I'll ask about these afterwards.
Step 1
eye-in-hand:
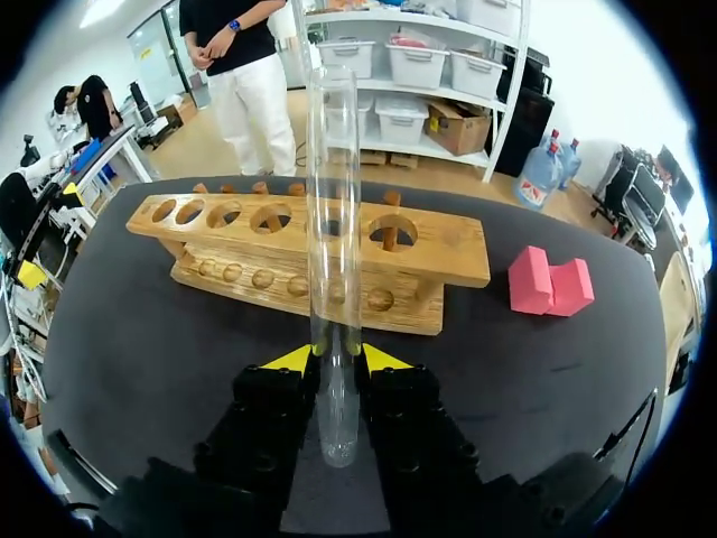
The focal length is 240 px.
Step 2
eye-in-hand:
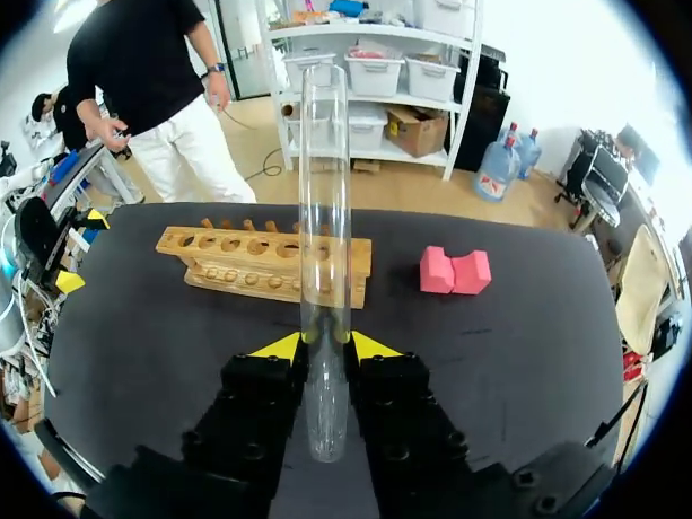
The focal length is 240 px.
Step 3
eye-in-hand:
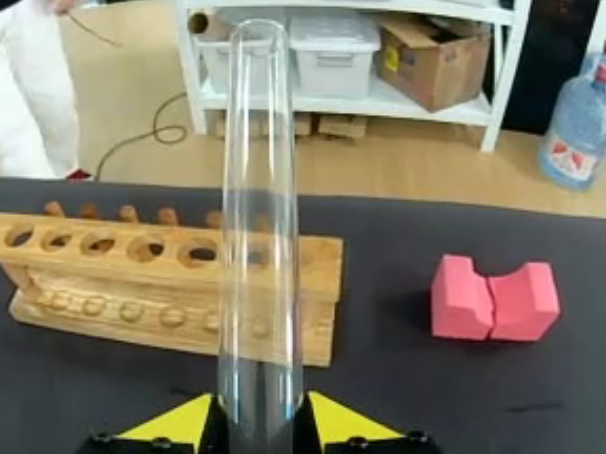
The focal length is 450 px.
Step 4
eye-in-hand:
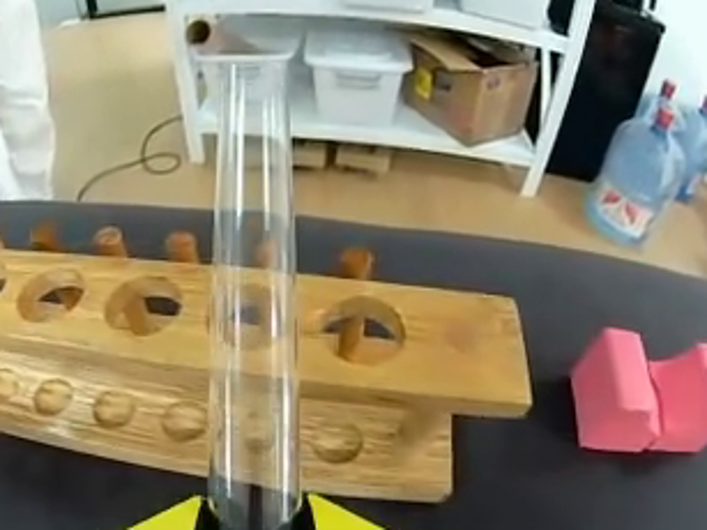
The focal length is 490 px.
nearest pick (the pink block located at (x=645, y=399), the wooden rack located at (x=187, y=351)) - The wooden rack
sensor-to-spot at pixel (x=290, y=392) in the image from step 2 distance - 3 inches
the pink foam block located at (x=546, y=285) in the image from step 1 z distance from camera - 5 inches
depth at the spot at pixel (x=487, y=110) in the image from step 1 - 42 inches
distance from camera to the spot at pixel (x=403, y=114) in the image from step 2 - 48 inches
